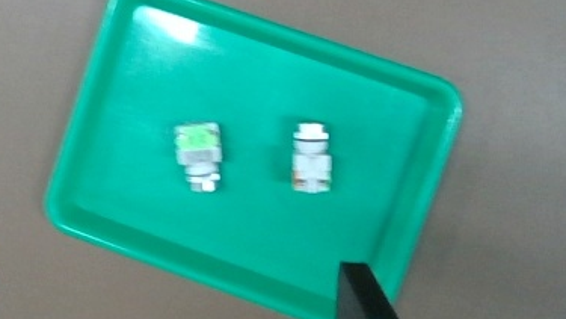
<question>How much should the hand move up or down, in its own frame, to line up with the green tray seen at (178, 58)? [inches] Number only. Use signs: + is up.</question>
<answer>1.6</answer>
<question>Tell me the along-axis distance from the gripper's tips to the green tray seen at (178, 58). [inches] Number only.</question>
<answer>16.0</answer>
